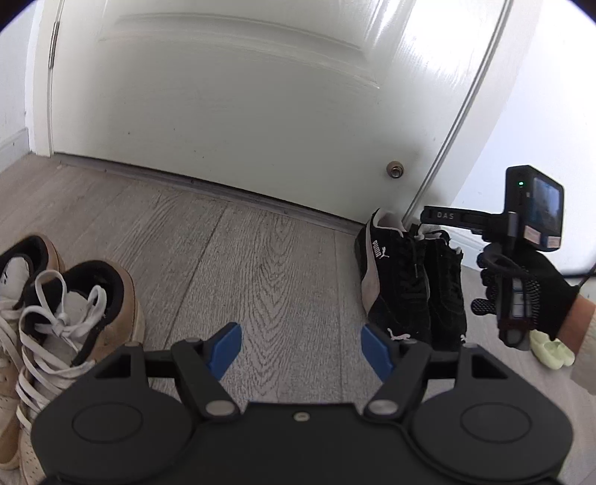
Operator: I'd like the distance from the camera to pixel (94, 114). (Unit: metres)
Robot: 0.359 metres or so.
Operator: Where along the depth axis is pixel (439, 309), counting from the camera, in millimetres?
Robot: Roughly 360 millimetres.
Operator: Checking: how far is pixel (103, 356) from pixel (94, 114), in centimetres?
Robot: Around 47.9 centimetres, point to point.
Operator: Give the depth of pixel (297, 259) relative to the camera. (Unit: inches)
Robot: Roughly 16.4 inches from the viewpoint.
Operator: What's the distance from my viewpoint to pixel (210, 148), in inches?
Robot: Pixel (210, 148) sits about 16.7 inches away.
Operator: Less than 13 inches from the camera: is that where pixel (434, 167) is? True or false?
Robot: false
